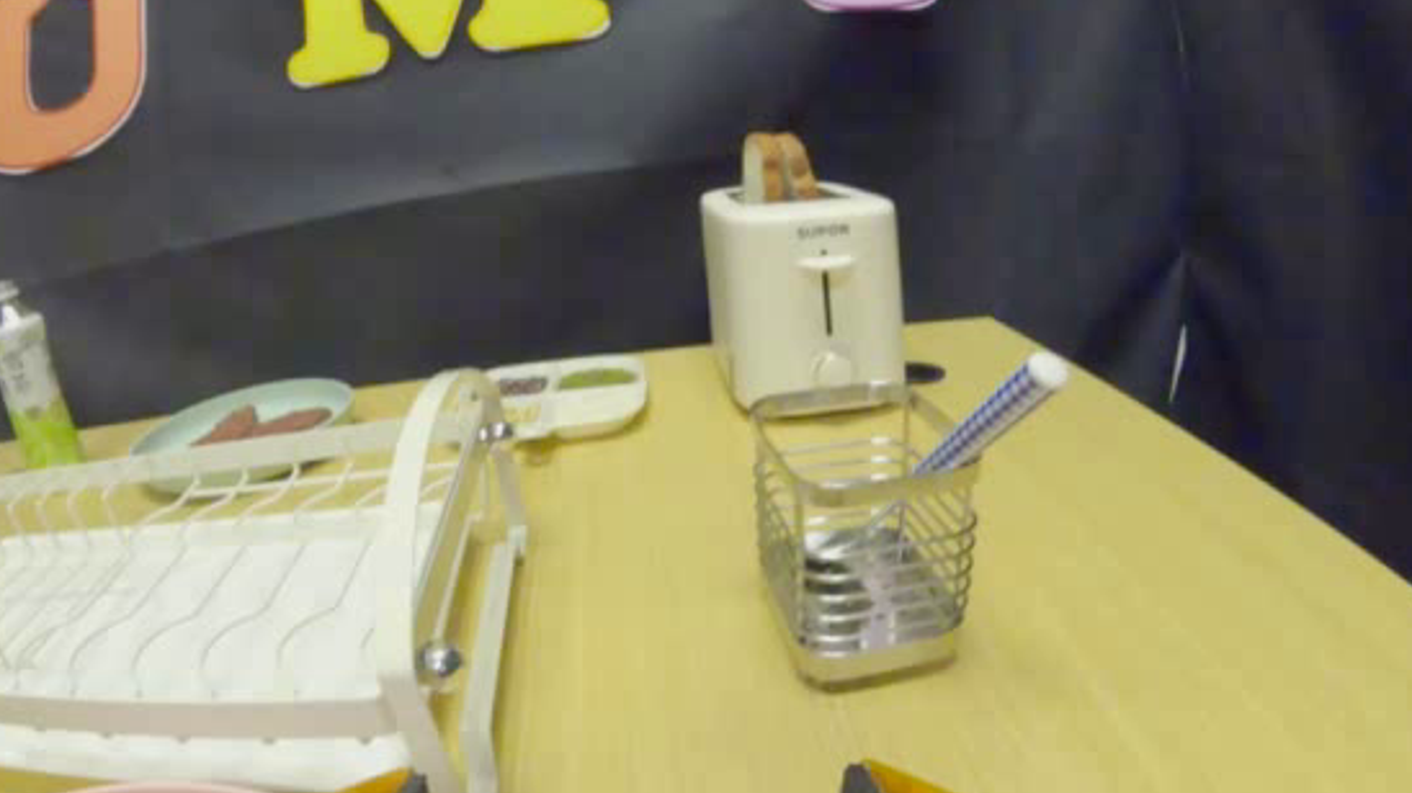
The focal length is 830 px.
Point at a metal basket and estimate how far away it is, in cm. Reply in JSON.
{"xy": [869, 529], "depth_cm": 29.8}
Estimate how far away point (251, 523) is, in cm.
46.9
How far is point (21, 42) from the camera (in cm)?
62.4
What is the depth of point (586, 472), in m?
0.538
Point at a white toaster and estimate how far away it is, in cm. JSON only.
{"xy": [800, 258], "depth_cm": 51.5}
